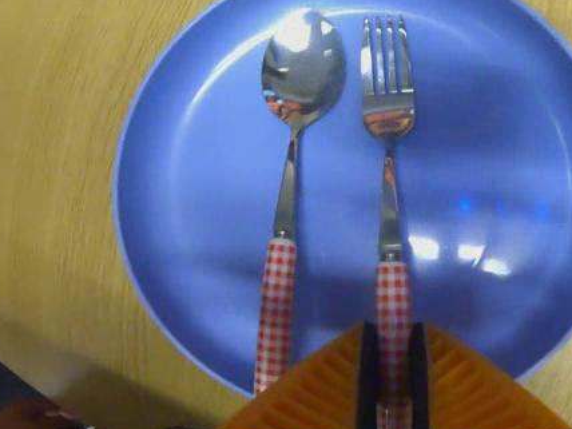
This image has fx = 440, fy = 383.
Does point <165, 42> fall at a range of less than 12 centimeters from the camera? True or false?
false
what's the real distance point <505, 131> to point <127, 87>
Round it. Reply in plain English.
20 centimeters
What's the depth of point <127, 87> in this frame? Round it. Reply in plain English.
Around 23 centimeters.
